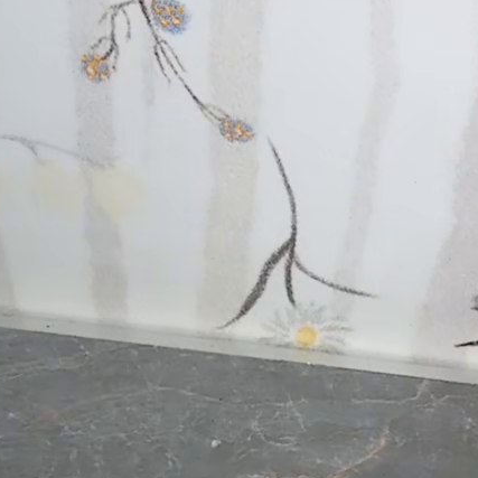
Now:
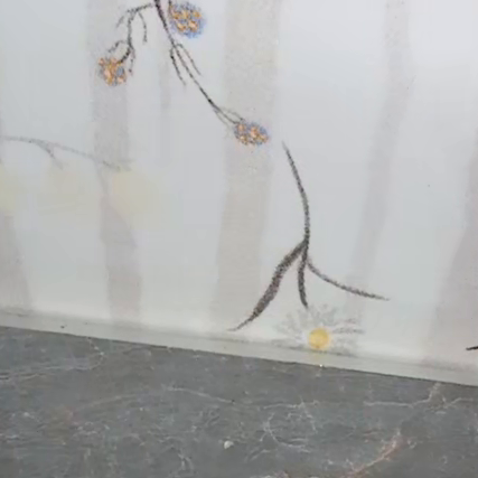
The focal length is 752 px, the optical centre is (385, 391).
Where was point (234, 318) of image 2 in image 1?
[221, 316]
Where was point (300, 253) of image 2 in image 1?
[287, 250]
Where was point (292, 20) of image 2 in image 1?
[277, 16]
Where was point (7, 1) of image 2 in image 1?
out of view
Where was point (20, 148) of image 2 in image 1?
[3, 146]
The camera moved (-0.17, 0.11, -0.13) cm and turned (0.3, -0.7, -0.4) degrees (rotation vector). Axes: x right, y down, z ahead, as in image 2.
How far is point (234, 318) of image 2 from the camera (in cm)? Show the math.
In image 1: (221, 316)
Lens distortion: small
Corrected for the turn = (221, 316) rotated by (-0.3, 0.7, 0.4) degrees = (231, 319)
Parallax in x = 231 - 234 = -3 px, too small to triangulate
Depth by eye ~ 66.1 cm
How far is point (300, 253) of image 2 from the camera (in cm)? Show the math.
In image 1: (287, 250)
Lens distortion: small, but non-square pixels can throw off triangulation
Depth by eye ~ 62.4 cm
